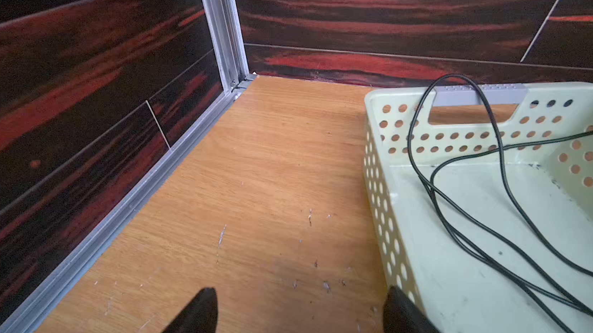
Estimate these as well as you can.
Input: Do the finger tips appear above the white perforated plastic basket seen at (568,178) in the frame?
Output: no
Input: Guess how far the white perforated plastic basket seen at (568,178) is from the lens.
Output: 23.0 cm
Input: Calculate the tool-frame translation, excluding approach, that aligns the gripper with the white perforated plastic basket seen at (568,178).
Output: right 26.3 cm, down 2.6 cm
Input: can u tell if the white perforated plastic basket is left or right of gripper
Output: right
